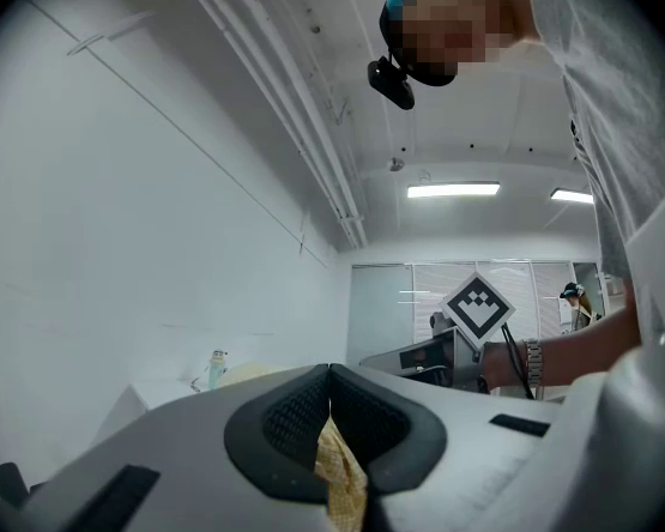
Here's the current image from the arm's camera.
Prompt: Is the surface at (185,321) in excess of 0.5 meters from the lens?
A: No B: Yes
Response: B

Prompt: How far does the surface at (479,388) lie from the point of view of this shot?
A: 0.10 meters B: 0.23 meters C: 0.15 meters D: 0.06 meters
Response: C

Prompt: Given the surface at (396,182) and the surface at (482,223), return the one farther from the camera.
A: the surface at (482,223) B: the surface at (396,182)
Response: A

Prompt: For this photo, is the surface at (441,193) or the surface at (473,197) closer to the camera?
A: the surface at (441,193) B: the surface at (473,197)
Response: A

